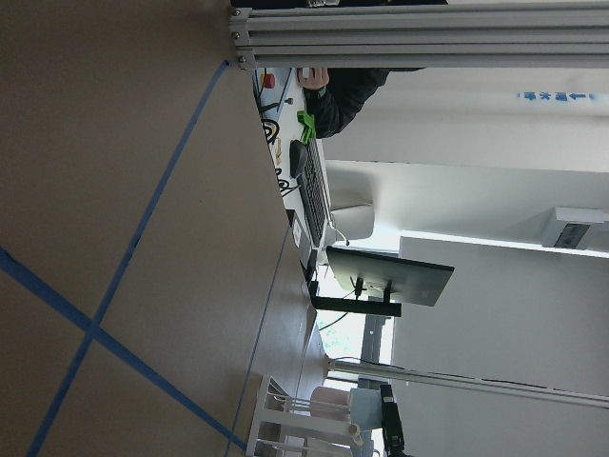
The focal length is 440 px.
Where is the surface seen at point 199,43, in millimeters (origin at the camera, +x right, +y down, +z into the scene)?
(-112, -199, 468)

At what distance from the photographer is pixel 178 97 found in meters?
0.44

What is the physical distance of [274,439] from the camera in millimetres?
892

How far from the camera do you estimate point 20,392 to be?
0.28 meters

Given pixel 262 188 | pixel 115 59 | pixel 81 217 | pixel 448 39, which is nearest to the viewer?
pixel 81 217

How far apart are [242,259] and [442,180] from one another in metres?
2.05

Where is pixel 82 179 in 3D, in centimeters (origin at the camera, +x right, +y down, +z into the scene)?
(-16.0, -3.7, 31.7)

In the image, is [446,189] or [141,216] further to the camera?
[446,189]

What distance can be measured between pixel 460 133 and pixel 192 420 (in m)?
2.31

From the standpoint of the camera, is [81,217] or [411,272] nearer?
[81,217]

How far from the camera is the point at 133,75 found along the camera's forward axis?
36.5 centimetres

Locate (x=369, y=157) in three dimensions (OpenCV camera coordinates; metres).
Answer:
(0.361, -0.411, 2.473)

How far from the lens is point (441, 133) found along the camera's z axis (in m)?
2.48

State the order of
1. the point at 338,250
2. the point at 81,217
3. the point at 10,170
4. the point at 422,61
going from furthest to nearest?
the point at 338,250 > the point at 422,61 > the point at 81,217 > the point at 10,170

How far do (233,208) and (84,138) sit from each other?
0.29 metres

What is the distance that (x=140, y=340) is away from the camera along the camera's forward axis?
15.95 inches

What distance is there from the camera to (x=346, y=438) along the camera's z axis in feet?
2.56

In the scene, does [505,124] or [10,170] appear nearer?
[10,170]

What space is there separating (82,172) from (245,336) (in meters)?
0.42

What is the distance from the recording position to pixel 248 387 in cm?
71.6

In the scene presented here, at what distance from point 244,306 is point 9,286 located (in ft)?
1.37

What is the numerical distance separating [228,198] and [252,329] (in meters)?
0.24

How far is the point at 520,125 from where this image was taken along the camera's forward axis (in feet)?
7.96
